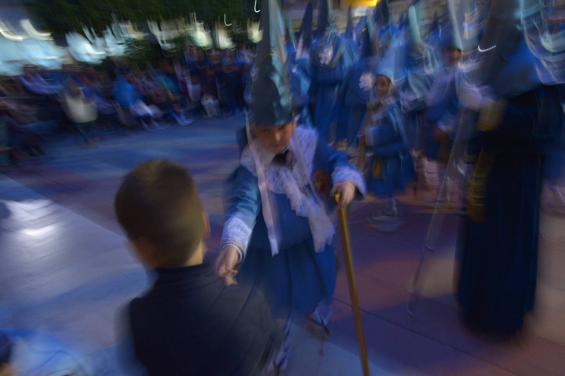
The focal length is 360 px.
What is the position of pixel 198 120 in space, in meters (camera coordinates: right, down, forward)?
(-2.41, -1.95, 10.45)

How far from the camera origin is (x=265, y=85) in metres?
1.68

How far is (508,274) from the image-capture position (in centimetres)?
212

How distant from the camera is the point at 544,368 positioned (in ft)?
6.63

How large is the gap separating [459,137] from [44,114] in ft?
30.2

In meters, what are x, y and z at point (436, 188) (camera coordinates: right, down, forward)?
(1.90, 0.01, 4.48)

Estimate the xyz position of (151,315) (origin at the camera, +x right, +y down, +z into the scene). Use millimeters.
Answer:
(-340, 331, 943)

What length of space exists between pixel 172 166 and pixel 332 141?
4.39m

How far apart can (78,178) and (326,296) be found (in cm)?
525

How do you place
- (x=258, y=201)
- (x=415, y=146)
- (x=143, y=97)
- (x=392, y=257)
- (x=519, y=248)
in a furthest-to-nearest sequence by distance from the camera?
1. (x=143, y=97)
2. (x=415, y=146)
3. (x=392, y=257)
4. (x=519, y=248)
5. (x=258, y=201)

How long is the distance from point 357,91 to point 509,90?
2545mm

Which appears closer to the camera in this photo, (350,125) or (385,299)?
(385,299)

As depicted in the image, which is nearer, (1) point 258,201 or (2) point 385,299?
(1) point 258,201

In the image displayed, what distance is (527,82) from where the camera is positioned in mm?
1733

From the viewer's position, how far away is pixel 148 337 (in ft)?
3.11

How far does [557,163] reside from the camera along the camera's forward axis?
2.10m

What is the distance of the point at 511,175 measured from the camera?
2002 millimetres

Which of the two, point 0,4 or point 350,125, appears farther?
point 0,4

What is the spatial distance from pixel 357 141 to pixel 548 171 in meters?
2.36

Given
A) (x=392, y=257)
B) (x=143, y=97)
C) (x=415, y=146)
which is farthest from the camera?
(x=143, y=97)

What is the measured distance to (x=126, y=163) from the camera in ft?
21.4

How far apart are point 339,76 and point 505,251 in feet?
11.9

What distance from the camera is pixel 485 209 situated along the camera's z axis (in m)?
2.12
